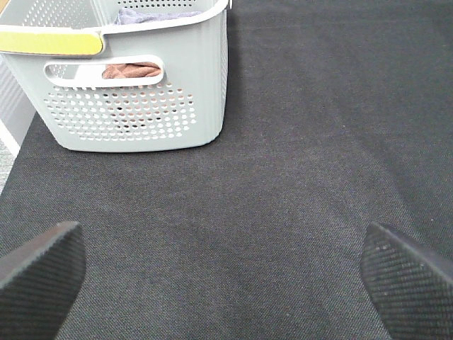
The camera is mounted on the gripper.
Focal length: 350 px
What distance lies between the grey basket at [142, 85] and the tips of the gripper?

27.7 cm, roughly.

